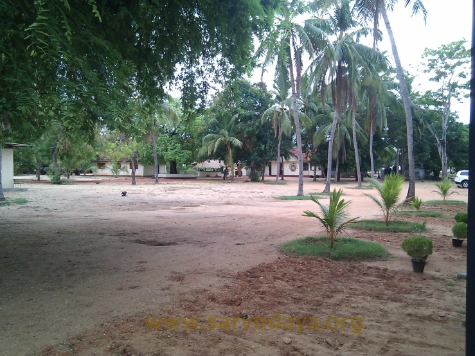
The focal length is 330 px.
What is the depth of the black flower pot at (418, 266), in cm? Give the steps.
Edge pixels: (411, 262), (426, 262)
Actual size ≈ 26.4 cm
Size in the image = 426 - 411 = 15 px
Distance = focal length × actual size / size in the image = 330 × 26.4 / 15 = 580.8 cm
